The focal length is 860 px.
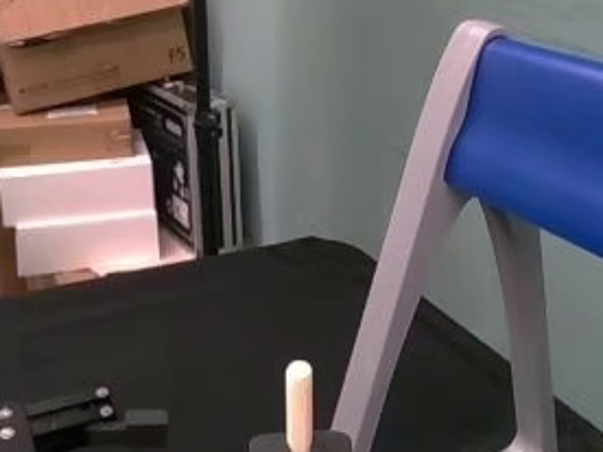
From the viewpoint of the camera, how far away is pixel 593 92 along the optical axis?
0.332 m

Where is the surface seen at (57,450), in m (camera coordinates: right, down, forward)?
(-0.105, 0.097, 0.374)

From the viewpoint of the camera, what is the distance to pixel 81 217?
5.628 feet

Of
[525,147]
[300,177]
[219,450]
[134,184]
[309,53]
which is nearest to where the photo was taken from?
[525,147]

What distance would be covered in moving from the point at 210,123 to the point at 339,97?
0.287 m

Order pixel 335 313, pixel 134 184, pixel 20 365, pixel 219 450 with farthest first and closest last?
pixel 134 184, pixel 335 313, pixel 20 365, pixel 219 450

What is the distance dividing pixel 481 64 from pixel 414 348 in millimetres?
324

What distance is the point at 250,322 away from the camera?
2.281ft

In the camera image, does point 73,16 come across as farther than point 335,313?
Yes

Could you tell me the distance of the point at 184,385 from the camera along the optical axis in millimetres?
613

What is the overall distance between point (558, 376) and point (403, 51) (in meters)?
0.466

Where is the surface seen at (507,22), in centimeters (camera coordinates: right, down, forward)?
(23.4, -23.2, 97.8)

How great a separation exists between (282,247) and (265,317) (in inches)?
5.12

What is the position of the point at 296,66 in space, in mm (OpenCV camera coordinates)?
(-10, -278, 1483)

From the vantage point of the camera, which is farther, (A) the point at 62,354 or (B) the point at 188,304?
(B) the point at 188,304

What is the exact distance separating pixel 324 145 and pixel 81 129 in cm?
54.2

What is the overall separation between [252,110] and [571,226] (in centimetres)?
138.6

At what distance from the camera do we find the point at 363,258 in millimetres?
805

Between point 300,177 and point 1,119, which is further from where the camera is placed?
point 1,119

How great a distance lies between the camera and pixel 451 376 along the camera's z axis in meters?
0.630

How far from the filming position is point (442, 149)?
395mm

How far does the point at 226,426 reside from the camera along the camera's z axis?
0.570 meters

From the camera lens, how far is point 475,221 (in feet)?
3.709
